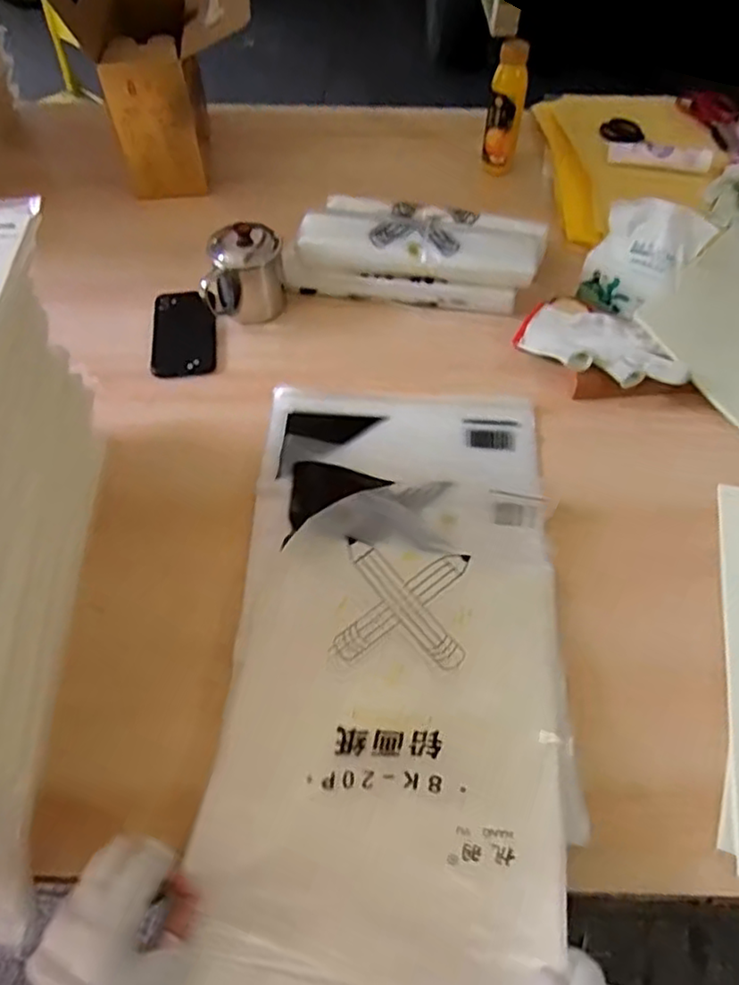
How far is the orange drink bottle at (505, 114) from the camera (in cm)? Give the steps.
Edge pixels: (517, 38), (495, 173)
True size ≈ 20.8 cm
Apparent size = sqrt((517 - 495)^2 + (173 - 38)^2) = 137 px
Focal length ≈ 650 px
Depth = focal length * true size / apparent size = 650 * 20.8 / 137 = 98.7 cm
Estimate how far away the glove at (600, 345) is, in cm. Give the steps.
Edge pixels: (525, 320), (689, 379)
True size ≈ 20.5 cm
Apparent size = sqrt((689 - 525)^2 + (379 - 320)^2) = 174 px
Depth = focal length * true size / apparent size = 650 * 20.5 / 174 = 76.6 cm
